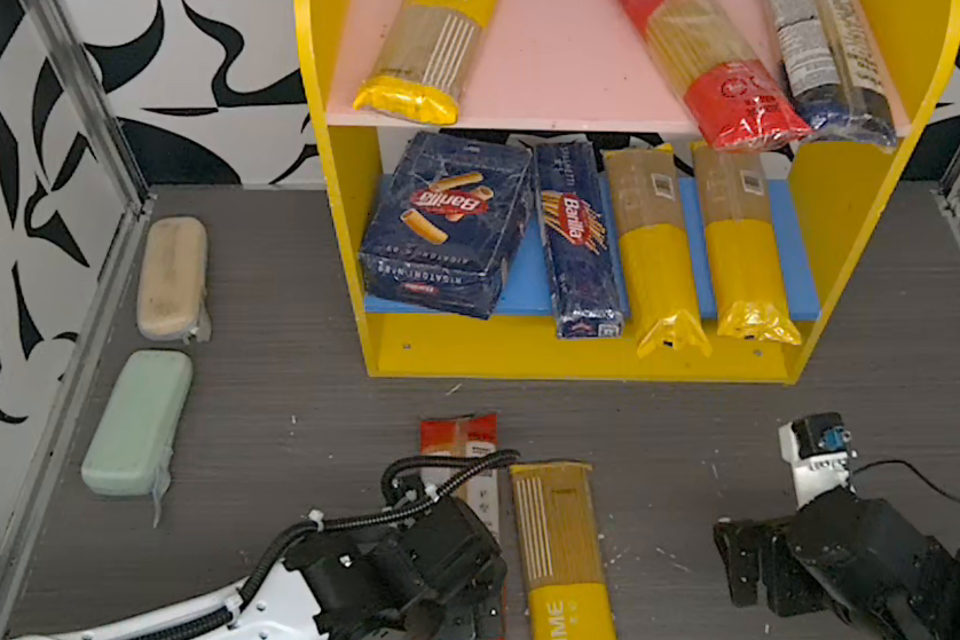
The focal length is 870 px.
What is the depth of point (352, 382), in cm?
101.8
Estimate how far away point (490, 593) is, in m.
0.756
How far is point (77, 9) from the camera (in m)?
1.059
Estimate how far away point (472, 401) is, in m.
1.008
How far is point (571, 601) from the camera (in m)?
0.839
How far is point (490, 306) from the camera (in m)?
0.897
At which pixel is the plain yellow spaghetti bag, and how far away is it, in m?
(658, 243), 0.949 m
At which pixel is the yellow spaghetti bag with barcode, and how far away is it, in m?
(747, 249), 0.939 m
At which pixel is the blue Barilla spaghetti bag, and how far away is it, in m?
(585, 266), 0.910 m
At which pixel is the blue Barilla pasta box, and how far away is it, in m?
(441, 222), 0.917 m
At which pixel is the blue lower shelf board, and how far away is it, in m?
(797, 206), 0.998 m
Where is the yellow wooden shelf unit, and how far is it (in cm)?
(568, 222), 94.5 cm
